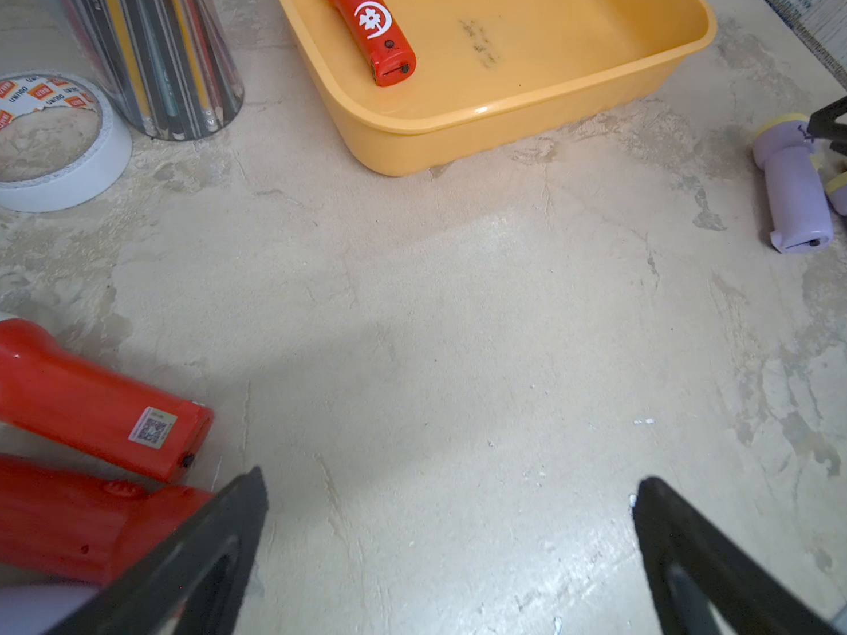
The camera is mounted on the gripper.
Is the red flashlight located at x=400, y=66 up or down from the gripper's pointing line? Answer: up
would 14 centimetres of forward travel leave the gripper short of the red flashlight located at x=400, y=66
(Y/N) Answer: Y
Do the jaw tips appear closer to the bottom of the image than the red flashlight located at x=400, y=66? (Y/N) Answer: Y
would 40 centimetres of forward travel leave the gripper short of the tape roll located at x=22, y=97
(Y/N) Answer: N
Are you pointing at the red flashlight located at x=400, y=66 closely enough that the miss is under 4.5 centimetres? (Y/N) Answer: N
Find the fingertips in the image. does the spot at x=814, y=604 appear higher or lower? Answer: lower
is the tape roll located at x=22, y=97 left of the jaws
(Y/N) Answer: Y
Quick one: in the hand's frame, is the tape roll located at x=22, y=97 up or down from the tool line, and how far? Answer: 7.5 centimetres up
